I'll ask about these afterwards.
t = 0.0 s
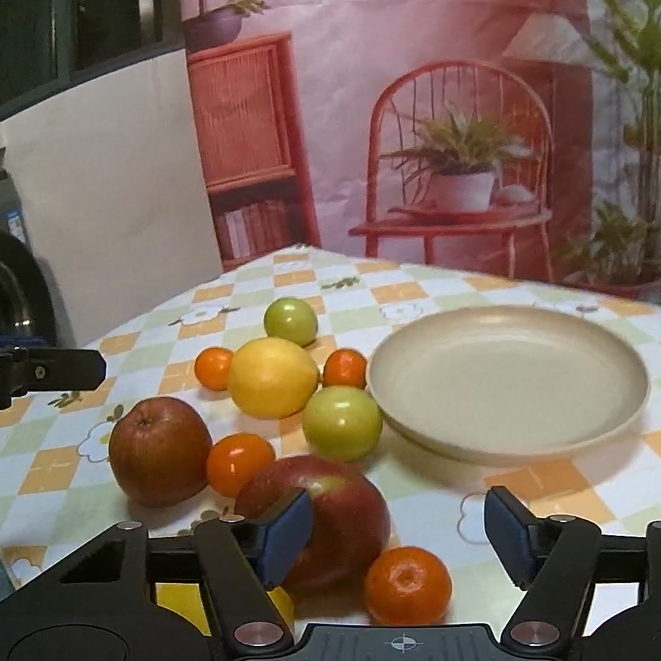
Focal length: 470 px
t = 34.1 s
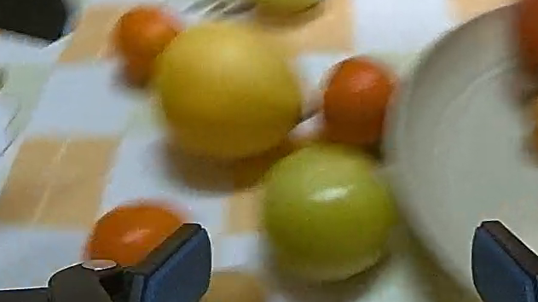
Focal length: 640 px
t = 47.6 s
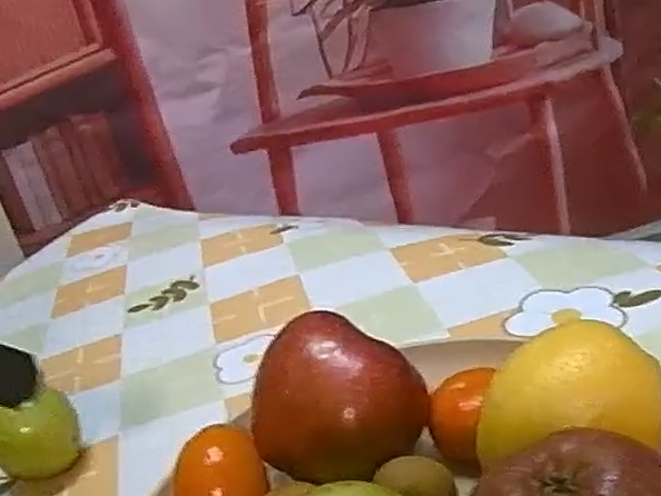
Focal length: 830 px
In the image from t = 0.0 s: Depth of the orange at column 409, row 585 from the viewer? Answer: ~17.6 centimetres
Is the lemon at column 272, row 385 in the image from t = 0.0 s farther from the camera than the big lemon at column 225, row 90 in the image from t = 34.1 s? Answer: yes
